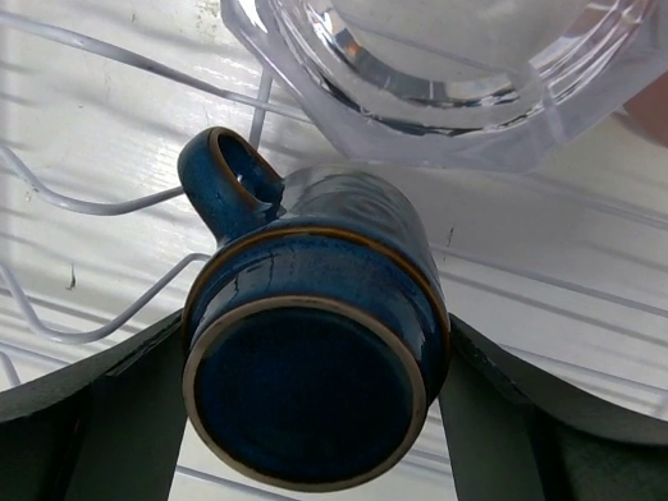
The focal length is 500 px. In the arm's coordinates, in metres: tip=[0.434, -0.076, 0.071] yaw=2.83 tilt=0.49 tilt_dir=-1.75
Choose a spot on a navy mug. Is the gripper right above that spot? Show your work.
Navy mug: at (312, 373)
Going straight down, the gripper lands at: (316, 320)
Gap right in the picture ≈ 0.005 m
Gap up in the picture ≈ 0.014 m, ignoring height (the point only appears below the landing spot because of the viewpoint)
Picture right, in the arm's axes = (cos(yaw), sin(yaw)) = (cos(2.83), sin(2.83)) = (-0.952, 0.307)
Picture up, in the arm's axes = (-sin(yaw), cos(yaw)) = (-0.307, -0.952)
Move = gap right · picture right + gap up · picture up = 0.005 · (-0.952, 0.307) + 0.014 · (-0.307, -0.952) = (-0.009, -0.012) m
Target = tip + move = (0.434, -0.076) + (-0.009, -0.012) = (0.425, -0.088) m
Length of the move = √((-0.009)² + (-0.012)²) = 0.015 m
Lined up (within 0.02 m)? 0.015 < 0.02, so yes
